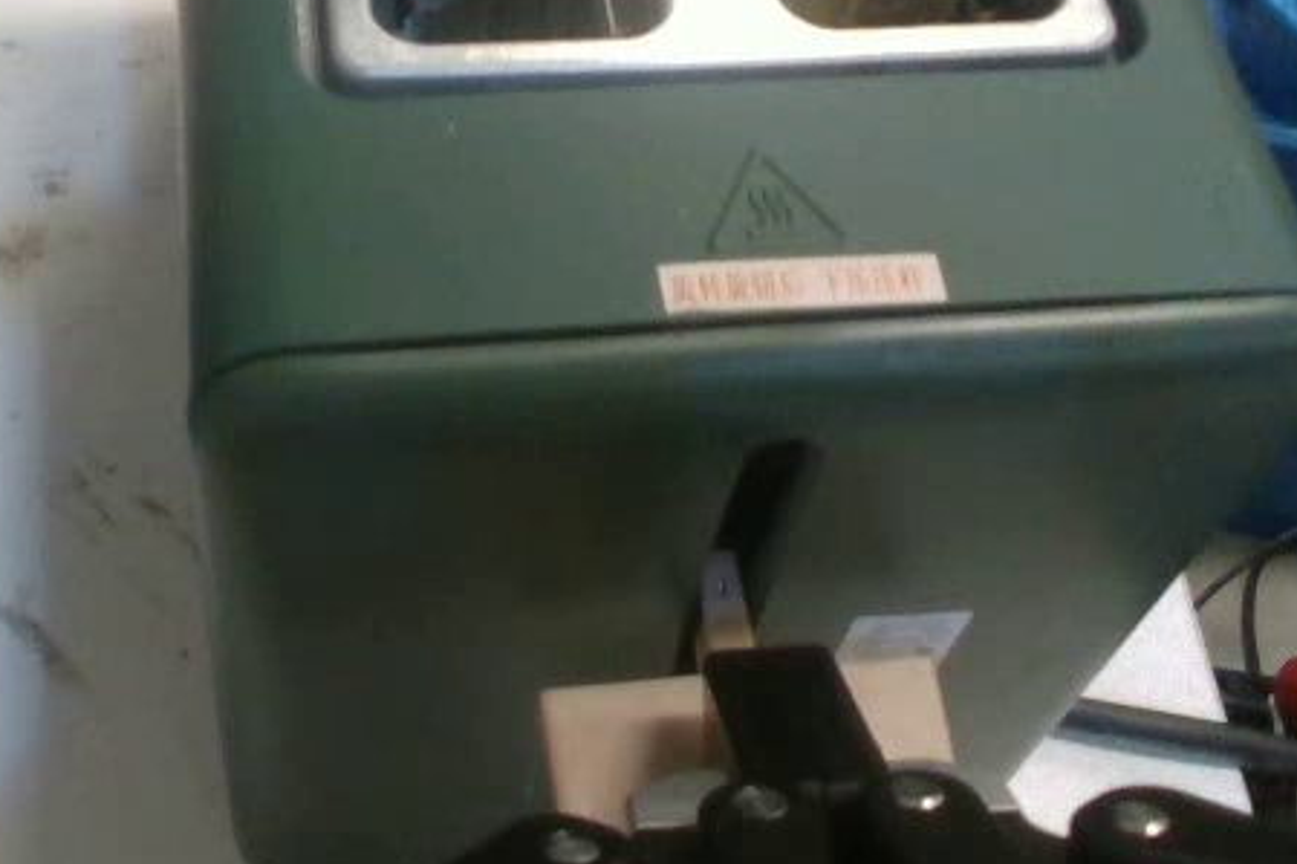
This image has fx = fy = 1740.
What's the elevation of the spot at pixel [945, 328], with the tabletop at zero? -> Approximately 15.3 centimetres
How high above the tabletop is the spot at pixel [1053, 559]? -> Approximately 10.9 centimetres
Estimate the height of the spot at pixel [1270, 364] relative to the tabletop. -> Approximately 14.8 centimetres
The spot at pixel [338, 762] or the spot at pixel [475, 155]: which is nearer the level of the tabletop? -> The spot at pixel [338, 762]
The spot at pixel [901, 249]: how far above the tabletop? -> Approximately 15.5 centimetres
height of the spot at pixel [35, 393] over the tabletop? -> Approximately 0.0 centimetres
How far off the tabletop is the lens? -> Approximately 29.9 centimetres
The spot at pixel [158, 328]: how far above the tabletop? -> Approximately 0.0 centimetres
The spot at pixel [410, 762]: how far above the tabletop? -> Approximately 5.7 centimetres
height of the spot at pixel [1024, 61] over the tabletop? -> Approximately 15.4 centimetres
